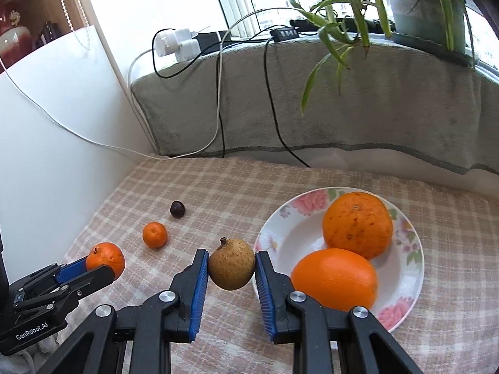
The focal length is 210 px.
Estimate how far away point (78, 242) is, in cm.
35.5
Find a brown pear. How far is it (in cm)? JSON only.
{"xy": [232, 261], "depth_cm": 10.8}
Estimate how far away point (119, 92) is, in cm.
40.6
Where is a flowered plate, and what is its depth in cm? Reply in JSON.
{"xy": [292, 233], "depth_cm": 22.7}
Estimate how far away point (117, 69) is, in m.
0.373
